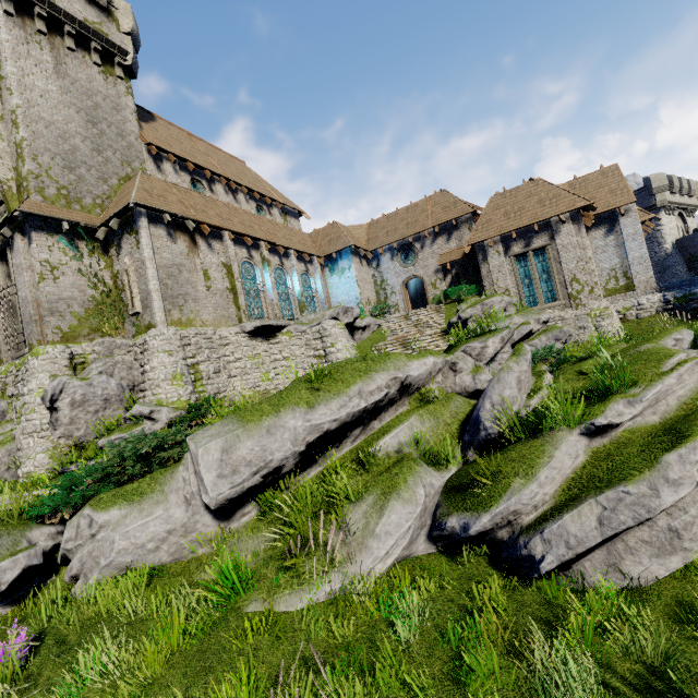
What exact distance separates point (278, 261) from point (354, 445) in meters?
18.7

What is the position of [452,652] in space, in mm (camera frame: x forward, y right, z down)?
(4453, 1315, 3876)

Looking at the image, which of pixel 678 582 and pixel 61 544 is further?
pixel 61 544

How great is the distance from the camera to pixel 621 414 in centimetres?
576

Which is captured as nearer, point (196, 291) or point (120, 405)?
point (120, 405)

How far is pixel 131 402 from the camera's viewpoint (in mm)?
13547

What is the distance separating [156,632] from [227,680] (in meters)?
1.50

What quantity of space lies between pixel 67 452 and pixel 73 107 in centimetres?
1720

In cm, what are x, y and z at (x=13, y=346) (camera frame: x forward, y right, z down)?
(1656, -1592, -13)

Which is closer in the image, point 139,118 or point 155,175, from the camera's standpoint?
point 155,175

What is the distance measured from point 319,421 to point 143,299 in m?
13.1

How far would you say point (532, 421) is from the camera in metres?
6.47

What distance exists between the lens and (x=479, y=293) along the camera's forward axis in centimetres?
2364

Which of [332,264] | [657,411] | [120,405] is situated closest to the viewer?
[657,411]

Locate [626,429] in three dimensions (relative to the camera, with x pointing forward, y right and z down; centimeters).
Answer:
(582, 463, 134)

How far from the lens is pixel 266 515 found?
7.42 meters

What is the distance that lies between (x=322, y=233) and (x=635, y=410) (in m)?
27.7

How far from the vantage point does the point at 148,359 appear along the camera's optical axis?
14969mm

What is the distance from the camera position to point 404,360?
9406 millimetres

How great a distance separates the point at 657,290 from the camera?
774 inches

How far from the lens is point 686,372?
6.11 metres

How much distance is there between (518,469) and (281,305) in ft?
66.1

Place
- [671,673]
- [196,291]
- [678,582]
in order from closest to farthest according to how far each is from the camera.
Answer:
[671,673] → [678,582] → [196,291]
